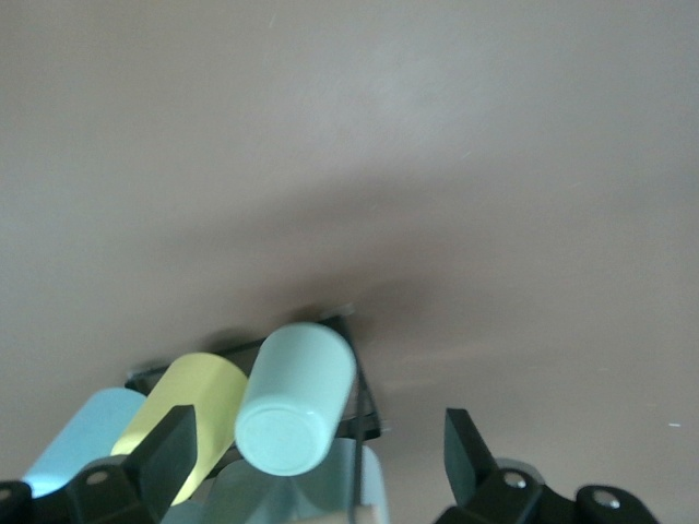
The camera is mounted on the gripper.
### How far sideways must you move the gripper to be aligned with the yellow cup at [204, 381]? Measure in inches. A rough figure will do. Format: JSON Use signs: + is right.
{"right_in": -4}

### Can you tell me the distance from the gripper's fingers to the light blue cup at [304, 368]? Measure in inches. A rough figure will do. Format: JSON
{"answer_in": 4}

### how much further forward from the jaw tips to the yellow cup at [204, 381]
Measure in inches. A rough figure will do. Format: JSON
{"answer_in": 5}

